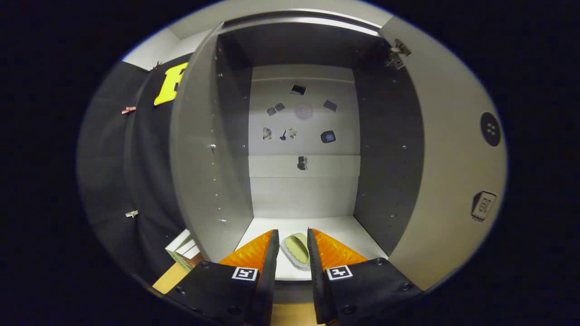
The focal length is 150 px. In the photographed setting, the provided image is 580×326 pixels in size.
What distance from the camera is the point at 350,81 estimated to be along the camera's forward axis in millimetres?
408

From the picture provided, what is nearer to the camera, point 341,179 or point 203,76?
point 203,76

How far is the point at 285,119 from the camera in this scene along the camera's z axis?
1.413 ft

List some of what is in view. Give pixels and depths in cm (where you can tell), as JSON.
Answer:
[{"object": "cabinet floor", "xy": [354, 235], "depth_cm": 35.5}, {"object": "cabinet door", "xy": [452, 149]}]

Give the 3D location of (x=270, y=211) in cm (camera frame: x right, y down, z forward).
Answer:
(-7.7, 16.4, 47.5)

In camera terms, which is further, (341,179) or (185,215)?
(341,179)

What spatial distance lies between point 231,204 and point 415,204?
0.376 m

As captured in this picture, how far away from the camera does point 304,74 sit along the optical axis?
0.408m

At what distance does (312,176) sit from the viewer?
45.3 centimetres

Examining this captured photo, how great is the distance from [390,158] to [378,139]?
7.8 centimetres

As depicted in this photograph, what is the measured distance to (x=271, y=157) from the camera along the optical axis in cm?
44.3

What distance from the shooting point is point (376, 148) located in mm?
338

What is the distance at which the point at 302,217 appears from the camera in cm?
47.9

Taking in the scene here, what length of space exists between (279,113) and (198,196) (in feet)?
1.168

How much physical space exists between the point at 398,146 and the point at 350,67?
0.402m

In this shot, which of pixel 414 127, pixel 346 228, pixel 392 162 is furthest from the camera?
pixel 346 228

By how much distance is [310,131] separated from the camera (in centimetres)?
43.5

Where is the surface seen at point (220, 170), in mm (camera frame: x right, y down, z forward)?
(-140, 4, 262)
